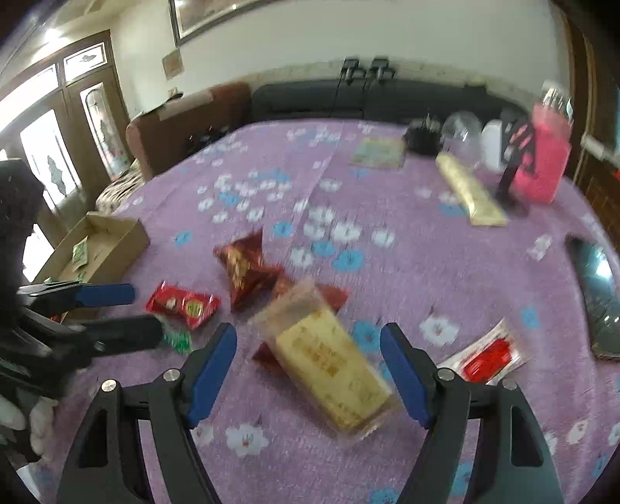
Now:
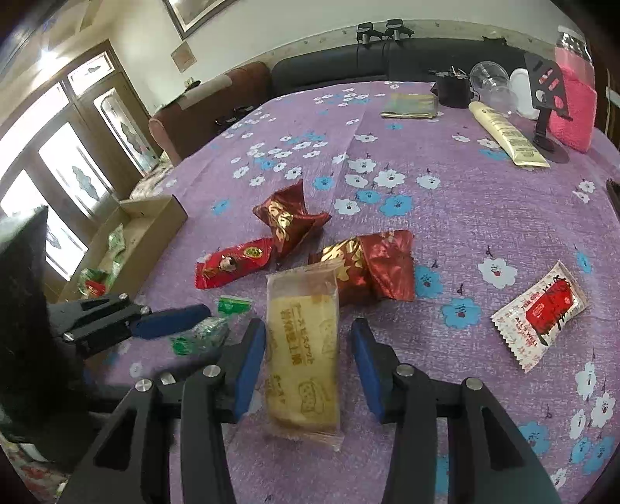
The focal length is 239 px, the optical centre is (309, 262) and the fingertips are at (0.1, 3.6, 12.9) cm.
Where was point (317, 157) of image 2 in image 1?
[280, 201]
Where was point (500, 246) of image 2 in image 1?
[446, 304]
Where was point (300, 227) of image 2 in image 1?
[254, 279]
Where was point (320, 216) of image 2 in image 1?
[274, 270]
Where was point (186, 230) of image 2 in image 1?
[147, 257]
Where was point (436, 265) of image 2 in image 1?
[379, 322]
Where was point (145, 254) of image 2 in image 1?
[107, 276]
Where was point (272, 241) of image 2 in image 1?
[227, 289]
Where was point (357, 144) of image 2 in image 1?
[320, 192]
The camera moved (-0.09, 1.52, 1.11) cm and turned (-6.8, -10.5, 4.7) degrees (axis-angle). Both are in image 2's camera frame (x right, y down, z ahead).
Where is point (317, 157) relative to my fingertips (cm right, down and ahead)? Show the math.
In image 1: (280, 201)
Lens distortion: too large to triangulate
Depth ≈ 24.4 cm
Right of the camera ≈ 0.9 cm
Down from the camera ≈ -11.5 cm
Offset = (right, down, depth) − fingertips = (0.9, -11.5, 24.4) − (0.1, 3.6, 12.9) = (0.8, -15.1, 11.5) cm
Between the fingers? no
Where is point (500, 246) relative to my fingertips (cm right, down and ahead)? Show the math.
In image 1: (446, 304)
Lens distortion: too large to triangulate
Depth ≈ 11.6 cm
Right of the camera ≈ 12.3 cm
Down from the camera ≈ -1.0 cm
Offset = (right, down, depth) − fingertips = (12.3, -1.0, 11.6) − (0.1, 3.6, 12.9) = (12.2, -4.6, -1.3) cm
Between the fingers? no
